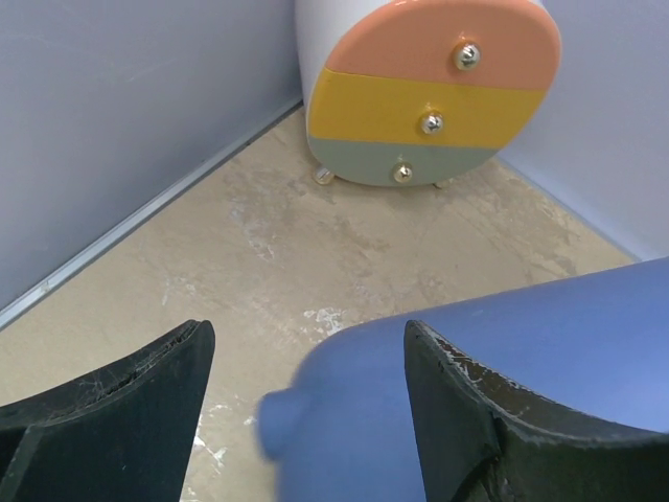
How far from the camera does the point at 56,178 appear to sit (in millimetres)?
391

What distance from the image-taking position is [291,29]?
532 millimetres

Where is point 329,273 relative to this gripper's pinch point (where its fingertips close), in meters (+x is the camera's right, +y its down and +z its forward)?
(0.003, -0.001, 0.337)

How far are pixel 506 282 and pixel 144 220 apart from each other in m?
0.414

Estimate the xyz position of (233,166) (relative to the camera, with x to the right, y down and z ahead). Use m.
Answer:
(-0.118, -0.098, 0.524)

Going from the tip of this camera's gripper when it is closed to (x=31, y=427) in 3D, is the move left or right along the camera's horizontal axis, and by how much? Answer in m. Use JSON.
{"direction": "left", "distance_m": 0.032}

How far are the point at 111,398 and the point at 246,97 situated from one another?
51.0 cm

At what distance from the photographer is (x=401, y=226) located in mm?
536

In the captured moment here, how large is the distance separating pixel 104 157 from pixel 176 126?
8.4 centimetres

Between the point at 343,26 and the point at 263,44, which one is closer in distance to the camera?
the point at 343,26

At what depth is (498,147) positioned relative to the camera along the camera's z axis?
0.492 m

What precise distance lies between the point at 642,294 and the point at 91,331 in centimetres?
41.8

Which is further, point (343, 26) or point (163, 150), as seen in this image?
point (163, 150)

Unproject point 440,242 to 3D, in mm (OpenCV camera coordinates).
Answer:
(126, -10, 537)

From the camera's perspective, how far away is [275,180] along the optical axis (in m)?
0.528

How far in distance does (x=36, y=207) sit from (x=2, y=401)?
0.165 metres

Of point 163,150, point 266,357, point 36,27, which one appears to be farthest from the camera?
point 163,150

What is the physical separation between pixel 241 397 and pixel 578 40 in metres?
0.515

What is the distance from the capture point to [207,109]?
496mm

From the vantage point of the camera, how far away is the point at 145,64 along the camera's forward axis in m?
0.394

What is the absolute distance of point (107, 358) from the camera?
397mm

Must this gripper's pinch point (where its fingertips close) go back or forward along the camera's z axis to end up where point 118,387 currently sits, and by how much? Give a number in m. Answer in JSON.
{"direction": "back", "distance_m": 0.062}

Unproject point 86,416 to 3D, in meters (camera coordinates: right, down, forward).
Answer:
(-0.039, 0.026, 0.069)

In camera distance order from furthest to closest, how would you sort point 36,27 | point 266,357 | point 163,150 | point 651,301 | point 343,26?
point 163,150, point 266,357, point 343,26, point 36,27, point 651,301

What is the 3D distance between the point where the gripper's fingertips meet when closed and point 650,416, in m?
0.138

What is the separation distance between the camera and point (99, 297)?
42.1 cm

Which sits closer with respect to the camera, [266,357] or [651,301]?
[651,301]
